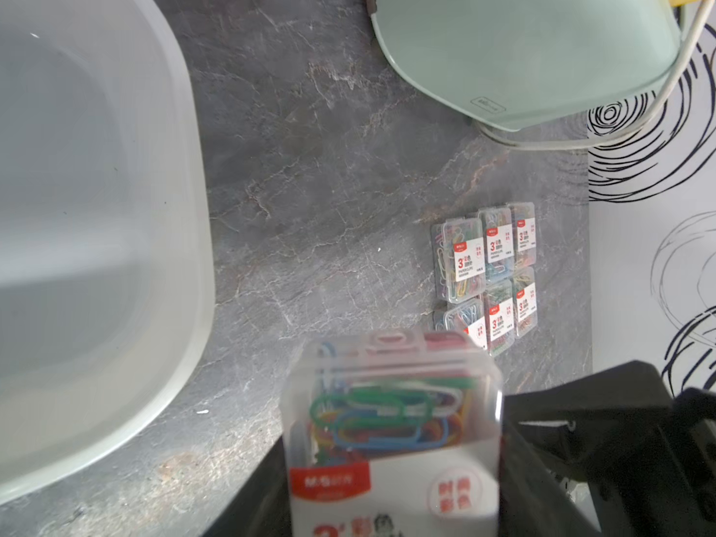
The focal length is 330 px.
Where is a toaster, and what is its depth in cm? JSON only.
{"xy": [513, 27], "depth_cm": 19.8}
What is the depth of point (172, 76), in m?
0.115
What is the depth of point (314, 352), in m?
0.083
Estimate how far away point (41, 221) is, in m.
0.138
